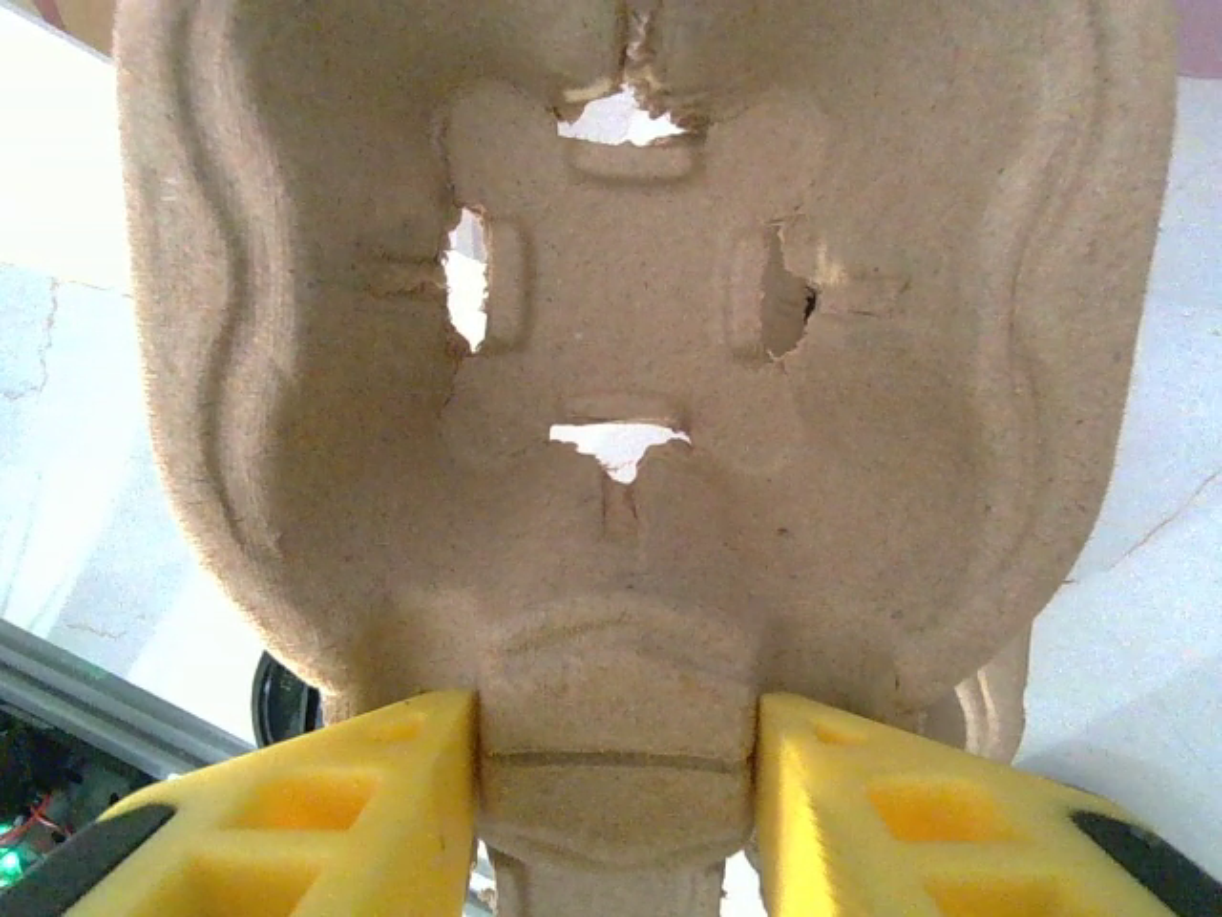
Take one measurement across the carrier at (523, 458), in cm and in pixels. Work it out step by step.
Actual size ~ 9.9 cm
Edges: (159, 458), (1112, 458)
Size in pixels = 1112 - 159 = 953 px
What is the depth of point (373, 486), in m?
0.094
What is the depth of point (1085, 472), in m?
0.078
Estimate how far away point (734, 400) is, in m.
0.109
